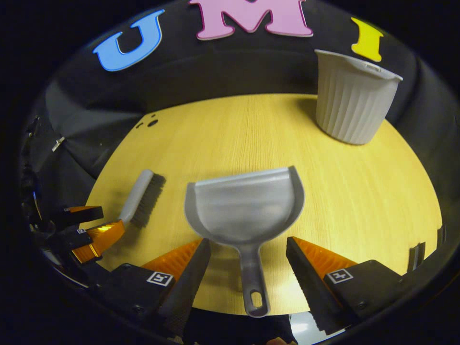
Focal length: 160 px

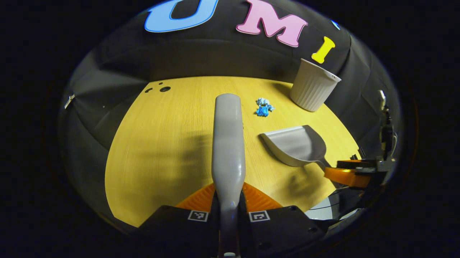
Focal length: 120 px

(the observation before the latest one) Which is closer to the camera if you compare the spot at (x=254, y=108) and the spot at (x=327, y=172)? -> the spot at (x=327, y=172)
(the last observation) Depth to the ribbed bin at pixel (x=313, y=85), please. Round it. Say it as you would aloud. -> thirty-eight centimetres
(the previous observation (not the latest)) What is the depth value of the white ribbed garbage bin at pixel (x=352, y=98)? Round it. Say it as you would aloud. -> sixteen centimetres
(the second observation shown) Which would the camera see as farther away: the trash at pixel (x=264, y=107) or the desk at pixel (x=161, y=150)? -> the trash
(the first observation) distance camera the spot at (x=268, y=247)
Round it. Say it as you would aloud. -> eighteen centimetres
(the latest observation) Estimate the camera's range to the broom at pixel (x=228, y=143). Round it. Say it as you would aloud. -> twelve centimetres
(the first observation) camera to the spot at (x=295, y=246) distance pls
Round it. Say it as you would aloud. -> eleven centimetres
